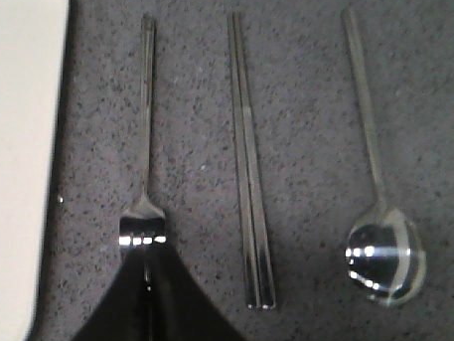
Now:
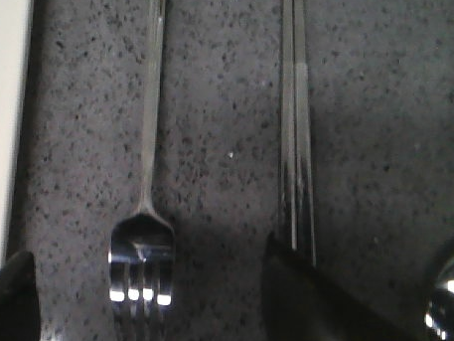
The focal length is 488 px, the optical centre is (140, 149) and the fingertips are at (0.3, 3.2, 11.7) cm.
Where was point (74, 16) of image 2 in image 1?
[89, 86]
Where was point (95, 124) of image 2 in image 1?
[106, 153]
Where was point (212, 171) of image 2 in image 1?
[190, 179]
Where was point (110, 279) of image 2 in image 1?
[120, 254]
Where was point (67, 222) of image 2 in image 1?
[87, 218]
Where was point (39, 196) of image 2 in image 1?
[66, 202]
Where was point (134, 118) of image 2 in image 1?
[133, 148]
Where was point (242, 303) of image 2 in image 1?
[217, 264]
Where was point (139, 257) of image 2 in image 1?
[140, 235]
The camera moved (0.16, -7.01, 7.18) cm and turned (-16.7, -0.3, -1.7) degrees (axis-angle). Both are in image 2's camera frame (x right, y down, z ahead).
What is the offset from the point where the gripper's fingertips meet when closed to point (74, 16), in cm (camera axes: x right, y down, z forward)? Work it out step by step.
Match in image 1: (89, 86)
Lens distortion: small
Corrected for the turn = (89, 86) rotated by (16.7, 0.3, 1.7) degrees = (92, -70)
Parallax in y = -70 − 16 = -86 px
Pixels from centre = -70 − 149 = -219 px
Depth = (focal length × move down − pixels from centre × move ahead) / parallax = (488 × (-7.01) − (-219) × 7.18) / (-86) = (-3420.88 − (-1572.42)) / (-86) = -1848.46 / (-86) = 21.5 cm
Right of the camera = (x − centre x) × depth / focal length = (74 − 140) × 21.5 / 488 = -2.9 cm
Down from the camera = (y − centre y) × depth / focal length = (16 − 149) × 21.5 / 488 = -5.9 cm
Offset = (right, down, depth) − fingertips = (-2.9, -5.9, 21.5) − (0.3, 3.2, 11.7) = (-3.2, -9.1, 9.8) cm
If I closed now, would that point be between the fingertips? no
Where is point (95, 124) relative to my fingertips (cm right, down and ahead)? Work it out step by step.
Match in image 1: (106, 153)
Lens distortion: small
Corrected for the turn = (106, 153) rotated by (16.7, 0.3, 1.7) degrees = (109, 6)
Parallax in y = 6 − 124 = -118 px
Pixels from centre = 6 − 149 = -143 px
Depth = (focal length × move down − pixels from centre × move ahead) / parallax = (488 × (-7.01) − (-143) × 7.18) / (-118) = (-3420.88 − (-1026.74)) / (-118) = -2394.14 / (-118) = 20.3 cm
Right of the camera = (x − centre x) × depth / focal length = (95 − 140) × 20.3 / 488 = -1.9 cm
Down from the camera = (y − centre y) × depth / focal length = (124 − 149) × 20.3 / 488 = -1.0 cm
Offset = (right, down, depth) − fingertips = (-1.9, -1.0, 20.3) − (0.3, 3.2, 11.7) = (-2.2, -4.2, 8.6) cm
If I closed now, would that point be between the fingertips? no
